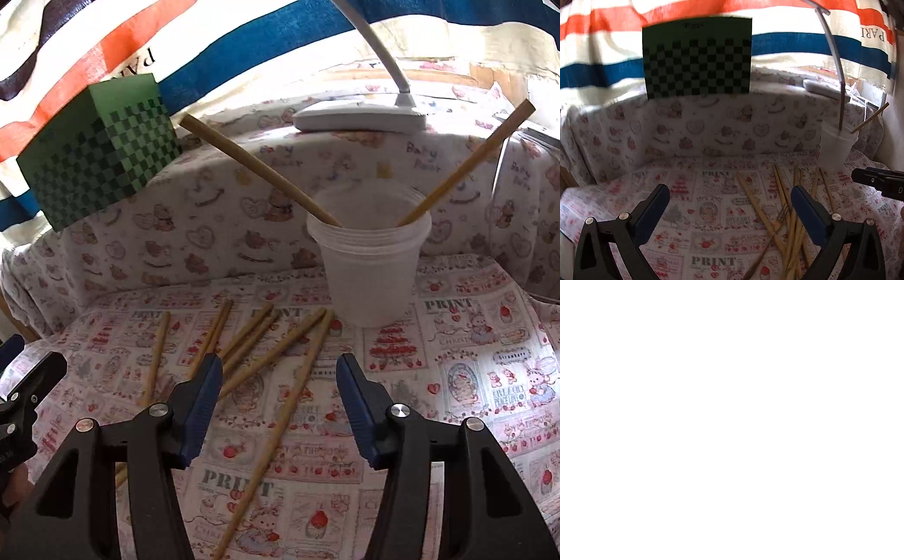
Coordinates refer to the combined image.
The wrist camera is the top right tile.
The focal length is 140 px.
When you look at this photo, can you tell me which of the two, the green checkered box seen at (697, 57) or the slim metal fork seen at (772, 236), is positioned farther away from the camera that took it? the green checkered box
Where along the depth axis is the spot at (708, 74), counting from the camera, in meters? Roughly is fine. 0.20 meters
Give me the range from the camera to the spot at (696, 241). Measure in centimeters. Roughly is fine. 15 centimeters
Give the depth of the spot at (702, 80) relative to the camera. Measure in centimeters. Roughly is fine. 21 centimeters
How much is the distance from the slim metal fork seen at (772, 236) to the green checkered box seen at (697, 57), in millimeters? 277 millimeters
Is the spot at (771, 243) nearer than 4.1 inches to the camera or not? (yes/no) no
